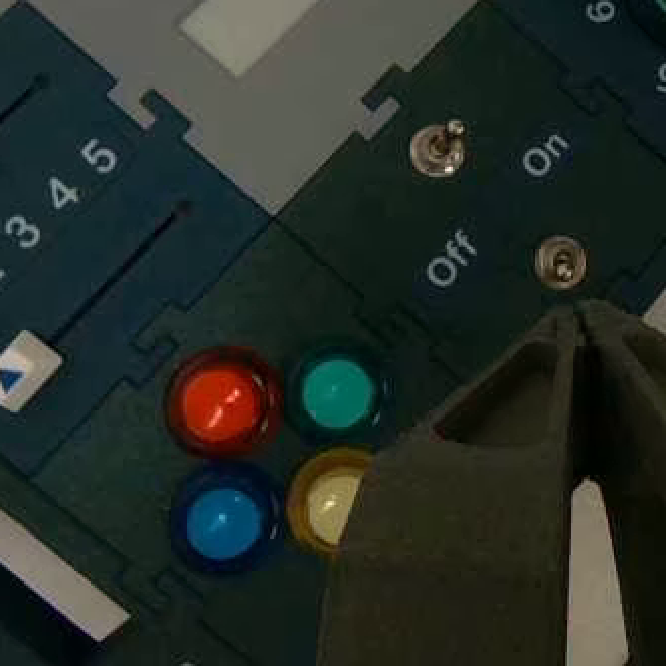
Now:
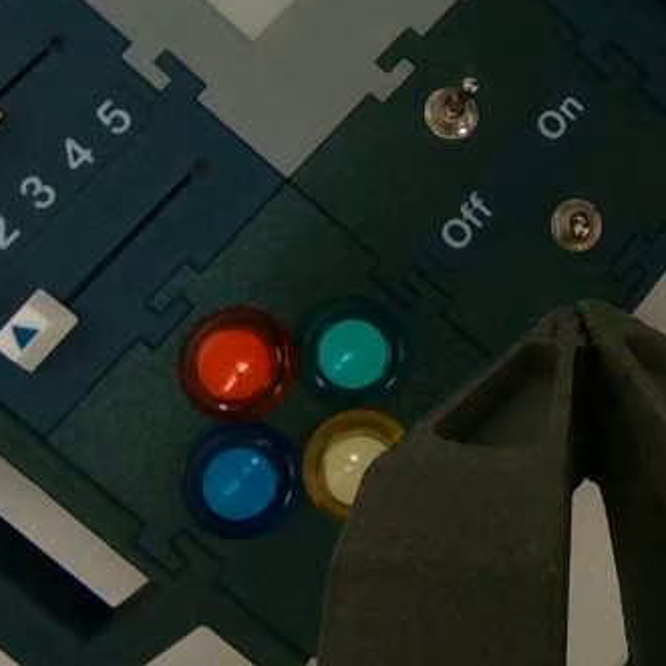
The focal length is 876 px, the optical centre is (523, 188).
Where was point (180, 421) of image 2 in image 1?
[164, 461]
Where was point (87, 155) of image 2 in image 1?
[72, 195]
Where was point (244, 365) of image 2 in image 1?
[228, 405]
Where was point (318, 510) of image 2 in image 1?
[302, 547]
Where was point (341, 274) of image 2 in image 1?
[325, 313]
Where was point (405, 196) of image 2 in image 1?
[390, 234]
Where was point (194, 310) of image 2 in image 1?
[179, 350]
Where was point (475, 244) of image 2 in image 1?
[460, 282]
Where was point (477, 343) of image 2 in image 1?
[461, 380]
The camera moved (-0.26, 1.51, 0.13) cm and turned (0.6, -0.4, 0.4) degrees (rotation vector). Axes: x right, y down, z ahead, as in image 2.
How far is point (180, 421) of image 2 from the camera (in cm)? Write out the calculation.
Match in image 1: (164, 461)
Lens distortion: small
Without the rotation = (164, 461) rotated by (-0.6, 0.4, -0.4) degrees = (172, 473)
Shift in y = 473 - 421 = 52 px
Pixels from centre = 473 - 188 = 285 px
Depth = (focal length * move down - pixels from centre * move ahead) / shift = (876 * 1.51 - 285 * 0.13) / 52 = (1322.76 - 37.05) / 52 = 1285.71 / 52 = 24.7 cm
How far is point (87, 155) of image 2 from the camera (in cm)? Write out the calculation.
Match in image 1: (72, 195)
Lens distortion: small
Without the rotation = (72, 195) rotated by (-0.6, 0.4, -0.4) degrees = (80, 207)
Shift in y = 207 - 155 = 52 px
Pixels from centre = 207 - 188 = 19 px
Depth = (focal length * move down - pixels from centre * move ahead) / shift = (876 * 1.51 - 19 * 0.13) / 52 = (1322.76 - 2.47) / 52 = 1320.29 / 52 = 25.4 cm
